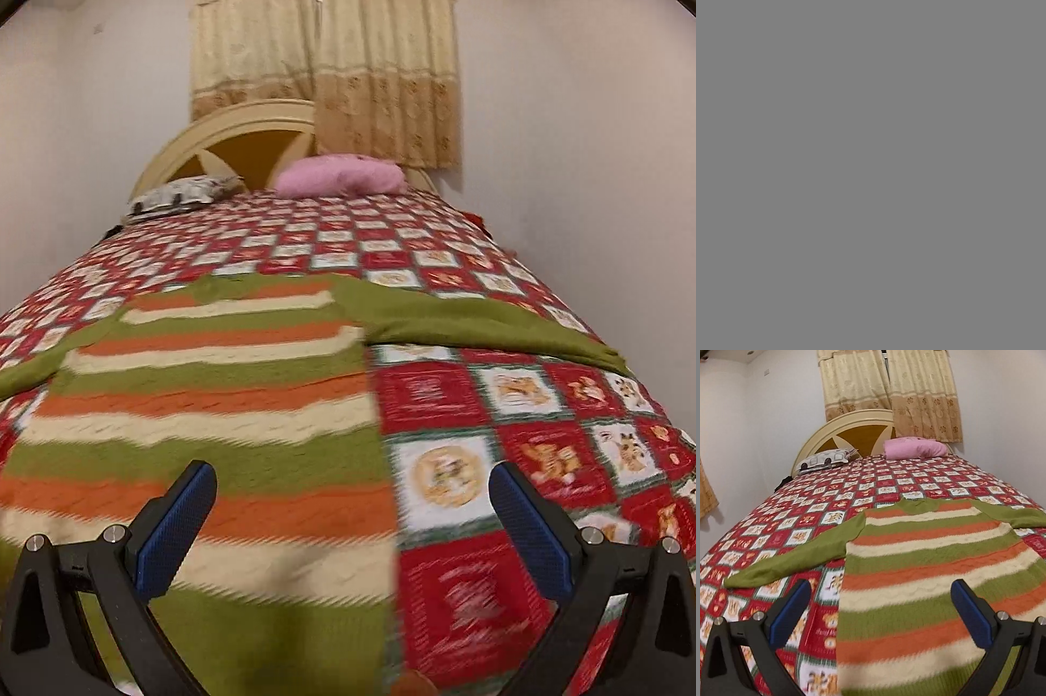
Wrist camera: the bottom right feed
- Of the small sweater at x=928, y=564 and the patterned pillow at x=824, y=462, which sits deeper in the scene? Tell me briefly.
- The patterned pillow is the farther one.
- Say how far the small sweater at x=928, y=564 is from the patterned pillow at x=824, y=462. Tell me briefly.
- I get 144.8 centimeters.
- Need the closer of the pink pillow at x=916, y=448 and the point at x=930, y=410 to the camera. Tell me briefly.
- The pink pillow at x=916, y=448 is nearer.
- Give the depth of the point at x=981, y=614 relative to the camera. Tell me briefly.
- The point at x=981, y=614 sits about 6.2 centimeters away.
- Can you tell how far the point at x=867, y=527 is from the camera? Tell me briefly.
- About 43.5 centimeters.
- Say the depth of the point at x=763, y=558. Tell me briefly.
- It's 40.5 centimeters away.
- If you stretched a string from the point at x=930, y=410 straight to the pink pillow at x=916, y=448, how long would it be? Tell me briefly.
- Estimated: 69.3 centimeters.
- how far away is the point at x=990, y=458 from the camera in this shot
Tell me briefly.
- The camera is 160.9 centimeters from the point at x=990, y=458.
